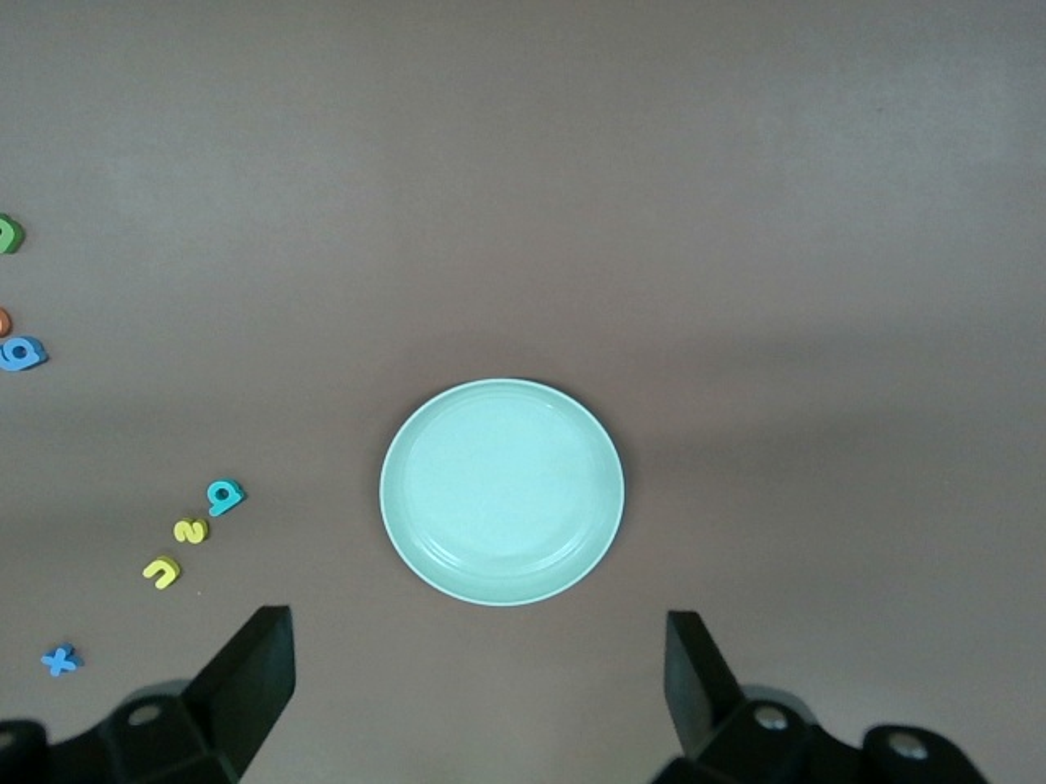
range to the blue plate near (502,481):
53 cm.
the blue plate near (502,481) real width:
20 cm.
